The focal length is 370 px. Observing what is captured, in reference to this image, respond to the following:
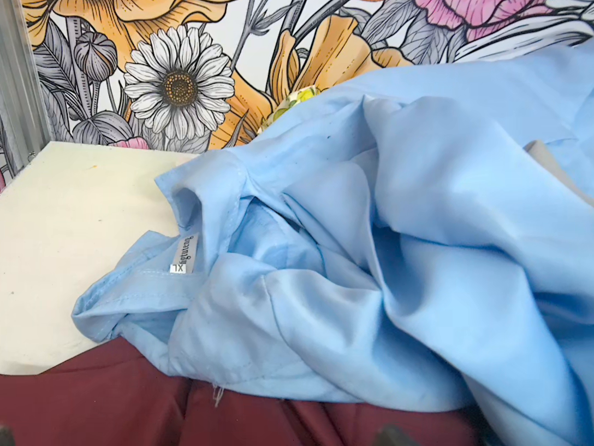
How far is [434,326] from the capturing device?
133 millimetres

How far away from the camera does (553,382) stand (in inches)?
5.29

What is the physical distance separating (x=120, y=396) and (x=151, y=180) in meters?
0.240

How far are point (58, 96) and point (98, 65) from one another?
69 mm

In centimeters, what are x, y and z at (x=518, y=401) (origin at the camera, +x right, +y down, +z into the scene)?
(6.4, 5.1, 13.3)

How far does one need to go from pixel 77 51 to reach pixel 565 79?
431 millimetres

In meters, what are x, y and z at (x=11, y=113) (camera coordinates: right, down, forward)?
(-0.337, -0.124, 0.372)

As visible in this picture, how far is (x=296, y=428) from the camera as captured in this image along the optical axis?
0.486 ft

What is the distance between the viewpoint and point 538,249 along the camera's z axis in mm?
136

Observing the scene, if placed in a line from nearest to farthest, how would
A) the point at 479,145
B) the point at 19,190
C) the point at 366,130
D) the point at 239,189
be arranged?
the point at 479,145
the point at 239,189
the point at 366,130
the point at 19,190

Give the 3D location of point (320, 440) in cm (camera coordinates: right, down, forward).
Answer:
(0.8, 7.8, 14.5)

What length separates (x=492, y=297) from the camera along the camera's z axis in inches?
5.36

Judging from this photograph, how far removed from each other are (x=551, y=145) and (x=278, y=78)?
0.852ft

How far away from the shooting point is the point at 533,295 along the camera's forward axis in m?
0.141

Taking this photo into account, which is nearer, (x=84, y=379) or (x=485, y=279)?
(x=485, y=279)

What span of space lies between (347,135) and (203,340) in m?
0.159

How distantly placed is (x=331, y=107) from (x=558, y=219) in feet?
0.608

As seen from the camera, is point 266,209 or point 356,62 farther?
point 356,62

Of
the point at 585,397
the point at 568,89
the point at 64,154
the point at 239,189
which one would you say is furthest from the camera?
the point at 64,154

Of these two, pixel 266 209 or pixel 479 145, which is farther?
pixel 266 209

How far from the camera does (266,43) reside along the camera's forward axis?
1.324 ft

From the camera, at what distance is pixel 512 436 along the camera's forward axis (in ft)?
0.453

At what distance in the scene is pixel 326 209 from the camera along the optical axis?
21.4 cm
